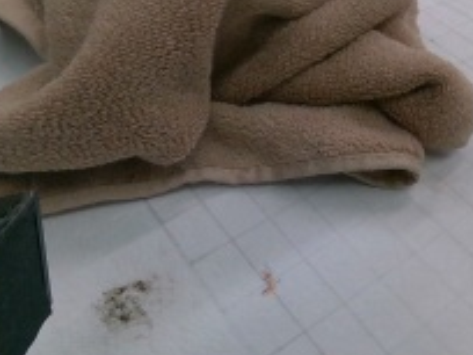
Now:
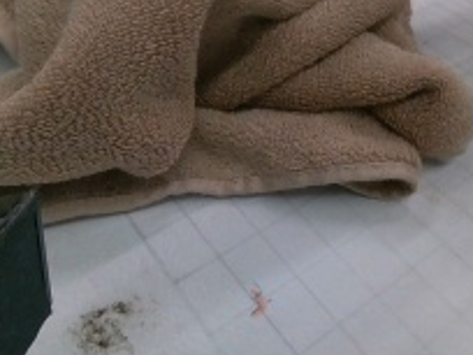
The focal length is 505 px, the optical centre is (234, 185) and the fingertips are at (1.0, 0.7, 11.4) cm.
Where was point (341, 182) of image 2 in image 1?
[347, 171]
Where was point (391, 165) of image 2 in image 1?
[395, 155]
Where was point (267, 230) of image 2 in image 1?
[277, 217]
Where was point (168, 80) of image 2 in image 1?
[185, 73]
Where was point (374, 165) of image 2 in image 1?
[379, 156]
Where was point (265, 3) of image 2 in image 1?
[277, 3]
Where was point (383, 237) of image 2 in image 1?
[387, 224]
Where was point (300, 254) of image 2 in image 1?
[308, 238]
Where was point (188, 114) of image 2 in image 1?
[204, 106]
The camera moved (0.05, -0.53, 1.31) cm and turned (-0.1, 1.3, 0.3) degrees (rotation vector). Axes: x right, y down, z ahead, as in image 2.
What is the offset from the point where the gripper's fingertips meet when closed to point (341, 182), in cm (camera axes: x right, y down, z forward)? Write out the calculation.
Same point in image 1: (347, 171)
Lens distortion: small
Corrected for the turn = (347, 171) rotated by (0.1, -1.3, -0.3) degrees = (335, 170)
Parallax in y = 170 - 182 = -12 px
Pixels from centre = 170 - 185 = -15 px
Depth = (focal length · move down - pixels from centre · move ahead) / parallax = (505 · (-0.53) - (-15) · 1.31) / (-12) = (-267.65 - (-19.65)) / (-12) = -248 / (-12) = 20.7 cm
Right of the camera = (x - centre x) · depth / focal length = (341 - 234) · 20.7 / 505 = 4.4 cm
Down from the camera = (y - centre y) · depth / focal length = (182 - 185) · 20.7 / 505 = -0.1 cm
From the fingertips = (right, down, depth) - fingertips = (4.4, -0.1, 20.7) - (1.0, 0.7, 11.4) = (3.4, -0.8, 9.3) cm
If I closed now, would that point be between the fingertips? no
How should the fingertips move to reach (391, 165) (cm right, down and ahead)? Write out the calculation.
Same point in image 1: (395, 155)
Lens distortion: small
Corrected for the turn = (395, 155) rotated by (0.1, -1.3, -0.3) degrees = (382, 154)
Parallax in y = 154 - 165 = -11 px
Pixels from centre = 154 - 185 = -31 px
Depth = (focal length · move down - pixels from centre · move ahead) / parallax = (505 · (-0.53) - (-31) · 1.31) / (-11) = (-267.65 - (-40.61)) / (-11) = -227.04 / (-11) = 20.6 cm
Right of the camera = (x - centre x) · depth / focal length = (391 - 234) · 20.6 / 505 = 6.4 cm
Down from the camera = (y - centre y) · depth / focal length = (165 - 185) · 20.6 / 505 = -0.8 cm
From the fingertips = (right, down, depth) - fingertips = (6.4, -0.8, 20.6) - (1.0, 0.7, 11.4) = (5.4, -1.5, 9.2) cm
If I closed now, would that point be between the fingertips? no
